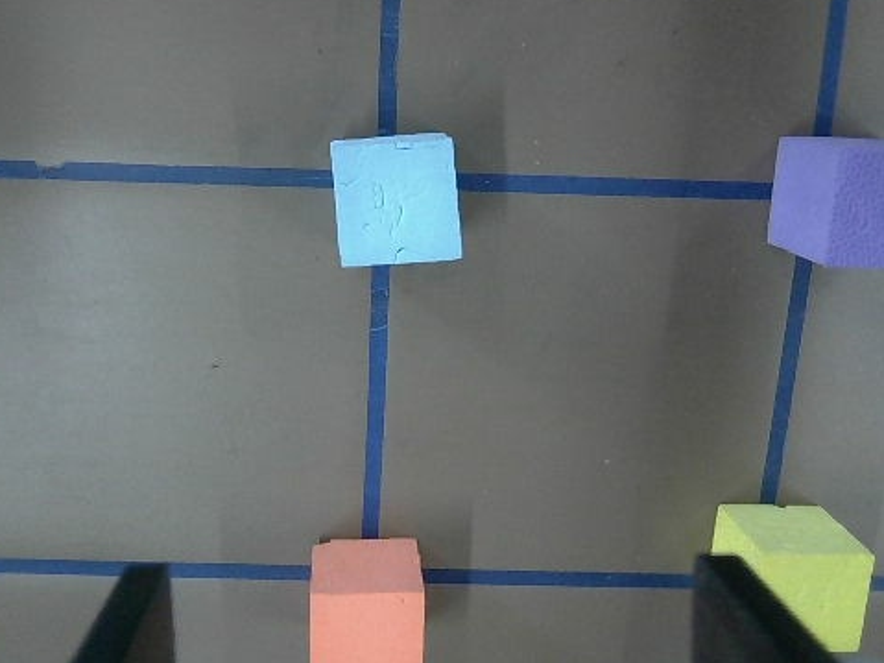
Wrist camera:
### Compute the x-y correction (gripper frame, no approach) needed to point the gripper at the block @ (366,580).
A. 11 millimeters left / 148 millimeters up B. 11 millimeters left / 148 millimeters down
B. 11 millimeters left / 148 millimeters down

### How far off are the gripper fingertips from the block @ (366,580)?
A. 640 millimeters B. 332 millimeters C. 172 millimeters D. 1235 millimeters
B. 332 millimeters

